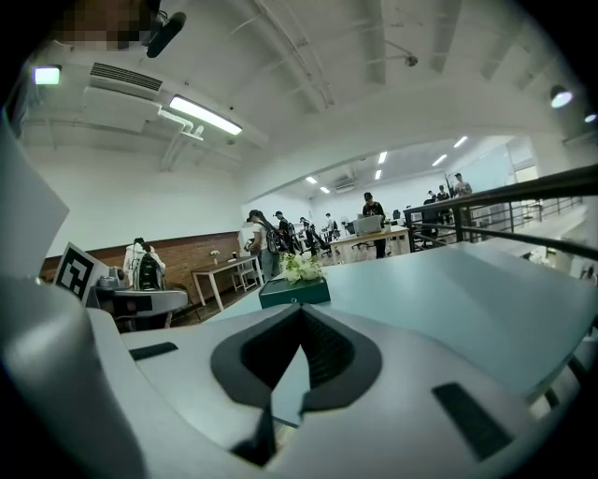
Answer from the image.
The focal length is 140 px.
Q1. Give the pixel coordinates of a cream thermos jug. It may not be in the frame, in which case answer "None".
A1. None

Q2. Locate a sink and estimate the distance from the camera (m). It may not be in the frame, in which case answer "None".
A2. None

Q3. At which pixel can you see any box, and how far away, in m? It may not be in the frame, in which case answer "None".
A3. (294, 292), 0.45 meters

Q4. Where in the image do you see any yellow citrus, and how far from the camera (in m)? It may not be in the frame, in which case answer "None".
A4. None

Q5. Depth-wise, the spot at (326, 187) or the spot at (218, 159): which comes first?
A5. The spot at (218, 159) is in front.

